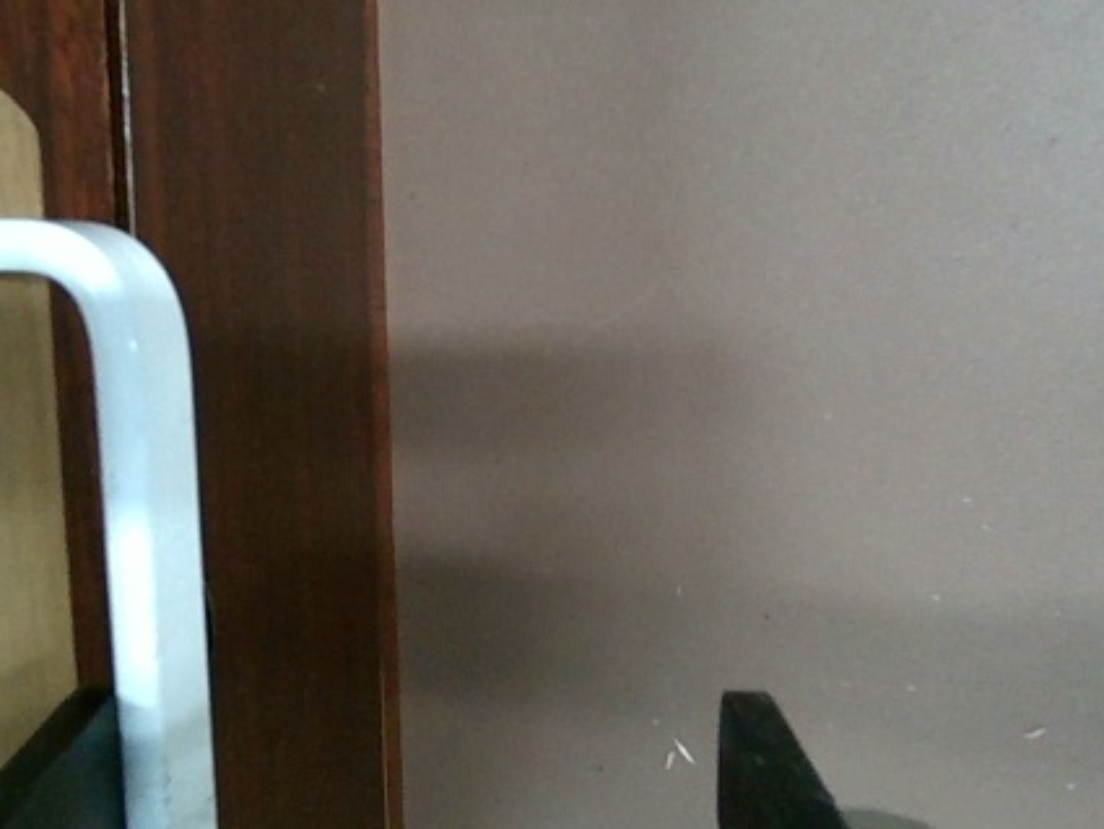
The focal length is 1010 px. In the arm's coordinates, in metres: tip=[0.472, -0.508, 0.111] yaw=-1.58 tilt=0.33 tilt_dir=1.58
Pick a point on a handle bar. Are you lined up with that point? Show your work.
Handle bar: pixel (154, 513)
Spot straight below the gripper: (588, 551)
Error right in the image ~ -0.021 m
Error up in the image ~ 0.047 m
Image right, in the arm's axes = (cos(yaw), sin(yaw)) = (cos(-1.58), sin(-1.58)) = (-0.009, -1.000)
Image up, in the arm's axes = (-sin(yaw), cos(yaw)) = (1.000, -0.009)
Move = error right * image right + error up * image up = -0.021 * (-0.009, -1.000) + 0.047 * (1.000, -0.009) = (0.047, 0.021) m
Goal = tip + move = (0.472, -0.508) + (0.047, 0.021) = (0.519, -0.487) m
Length of the move = sqrt(0.047**2 + 0.021**2) = 0.051 m
Lined up (within 0.02 m)? 0.051 >= 0.02, so no
